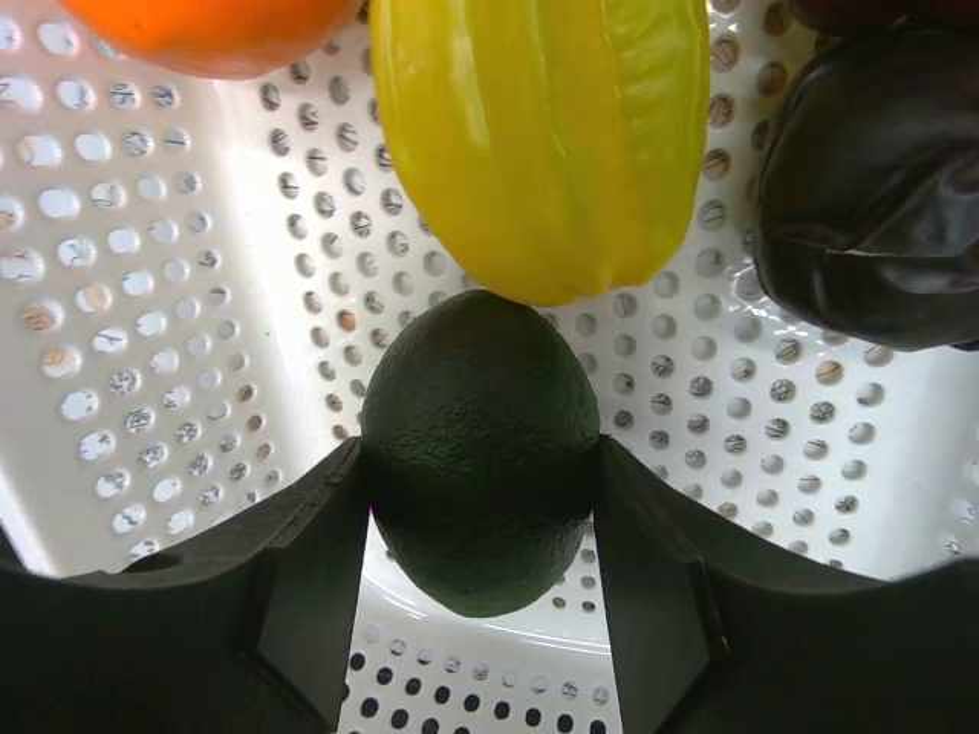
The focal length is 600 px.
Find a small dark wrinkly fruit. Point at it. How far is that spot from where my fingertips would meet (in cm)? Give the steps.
Where the fingertips would meet: pixel (484, 451), depth: about 14.9 cm
Small dark wrinkly fruit: pixel (868, 187), depth: about 9.5 cm
Ahead = object depth - fingertip depth = 9.5 - 14.9 = -5.4 cm
Right of the fingertips: about 6.2 cm
Down from the fingertips: about -4.9 cm
Distance = sqrt(ahead^2 + right^2 + down^2) = sqrt((-5.4)^2 + 6.2^2 + (-4.9)^2) = 9.6 cm
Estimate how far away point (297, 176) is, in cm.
17.2
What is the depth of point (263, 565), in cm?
7.3
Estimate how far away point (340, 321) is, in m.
0.19
